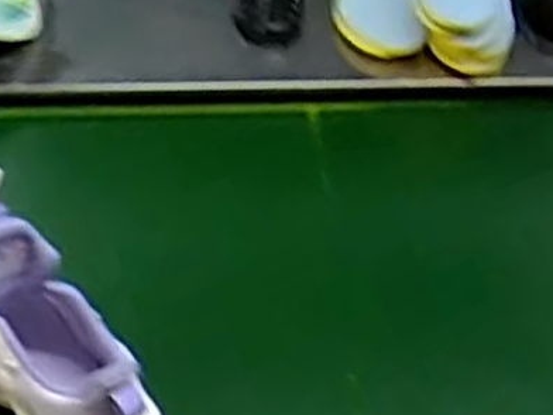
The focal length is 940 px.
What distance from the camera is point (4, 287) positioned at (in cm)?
63.5

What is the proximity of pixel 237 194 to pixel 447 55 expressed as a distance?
0.292 m

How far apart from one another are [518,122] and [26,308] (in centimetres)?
53.9

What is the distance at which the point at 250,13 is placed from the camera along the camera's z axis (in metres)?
1.067

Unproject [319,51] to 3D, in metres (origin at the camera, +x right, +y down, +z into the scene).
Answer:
(0.051, -0.183, 1.104)

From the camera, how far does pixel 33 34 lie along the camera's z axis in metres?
1.010

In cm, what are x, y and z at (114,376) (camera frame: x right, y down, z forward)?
(-10.0, 10.5, 58.2)

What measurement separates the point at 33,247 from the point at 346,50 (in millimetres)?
561

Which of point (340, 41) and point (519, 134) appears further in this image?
point (340, 41)

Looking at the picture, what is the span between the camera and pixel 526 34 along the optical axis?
1136mm

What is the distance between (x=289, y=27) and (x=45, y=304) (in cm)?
51.0

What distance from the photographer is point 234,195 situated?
90.6 centimetres

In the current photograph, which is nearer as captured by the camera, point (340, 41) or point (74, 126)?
point (74, 126)

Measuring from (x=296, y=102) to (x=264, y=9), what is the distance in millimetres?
139

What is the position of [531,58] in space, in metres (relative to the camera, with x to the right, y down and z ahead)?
(0.306, -0.179, 1.131)

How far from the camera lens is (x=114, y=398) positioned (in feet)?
1.898

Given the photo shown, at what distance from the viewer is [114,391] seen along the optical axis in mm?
579

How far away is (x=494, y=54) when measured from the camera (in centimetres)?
98.1

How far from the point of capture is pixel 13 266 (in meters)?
0.633
